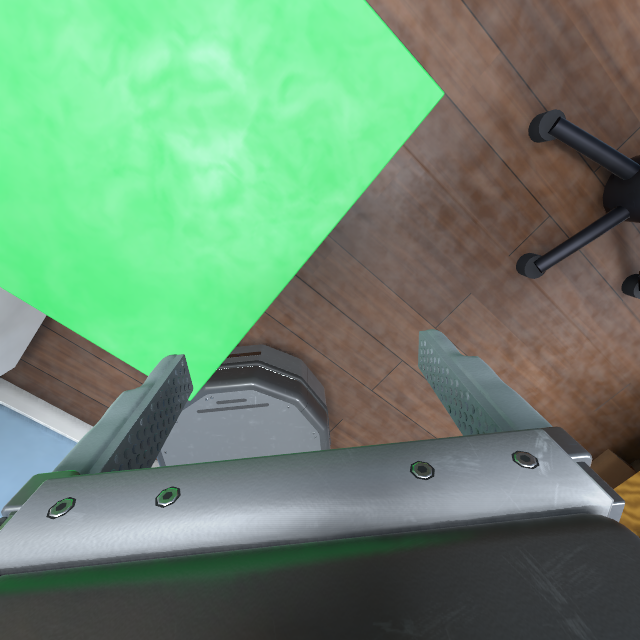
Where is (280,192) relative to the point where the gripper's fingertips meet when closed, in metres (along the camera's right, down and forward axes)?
(-0.027, -0.131, 0.131)

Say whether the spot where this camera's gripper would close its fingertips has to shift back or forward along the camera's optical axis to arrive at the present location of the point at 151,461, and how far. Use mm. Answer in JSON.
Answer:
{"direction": "back", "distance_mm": 45}

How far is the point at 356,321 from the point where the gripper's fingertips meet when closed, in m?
0.968

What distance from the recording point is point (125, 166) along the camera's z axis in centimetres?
28.0

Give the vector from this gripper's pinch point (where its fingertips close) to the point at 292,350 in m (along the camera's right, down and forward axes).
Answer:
(-0.087, 0.085, 0.986)

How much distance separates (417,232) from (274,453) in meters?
0.788

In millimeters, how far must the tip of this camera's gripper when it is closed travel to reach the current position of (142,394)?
70

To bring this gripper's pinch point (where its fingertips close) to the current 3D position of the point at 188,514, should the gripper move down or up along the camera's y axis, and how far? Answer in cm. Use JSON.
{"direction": "down", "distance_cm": 1.6}

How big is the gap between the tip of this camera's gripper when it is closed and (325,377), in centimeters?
104.8

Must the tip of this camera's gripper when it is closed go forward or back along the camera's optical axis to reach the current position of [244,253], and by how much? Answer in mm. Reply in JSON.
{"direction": "forward", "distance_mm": 149}

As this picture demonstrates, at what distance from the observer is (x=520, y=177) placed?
3.222ft

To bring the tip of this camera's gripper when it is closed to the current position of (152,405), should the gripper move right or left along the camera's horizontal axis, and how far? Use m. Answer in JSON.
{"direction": "left", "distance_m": 0.054}

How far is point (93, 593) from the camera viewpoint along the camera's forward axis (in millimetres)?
50

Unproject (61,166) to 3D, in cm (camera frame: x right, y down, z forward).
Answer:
(-21.4, -12.7, 27.8)

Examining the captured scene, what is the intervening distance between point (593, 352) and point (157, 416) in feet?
4.973

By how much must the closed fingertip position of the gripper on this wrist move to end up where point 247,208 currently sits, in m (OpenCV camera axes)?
(-0.057, -0.118, 0.134)

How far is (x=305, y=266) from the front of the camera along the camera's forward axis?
3.429ft

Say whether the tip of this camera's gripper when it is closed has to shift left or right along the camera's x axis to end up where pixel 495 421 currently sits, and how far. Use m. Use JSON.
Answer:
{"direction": "right", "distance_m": 0.058}

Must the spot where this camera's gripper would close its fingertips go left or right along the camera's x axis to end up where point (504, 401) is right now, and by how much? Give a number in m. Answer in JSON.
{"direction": "right", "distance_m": 0.065}

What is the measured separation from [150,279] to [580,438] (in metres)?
1.685
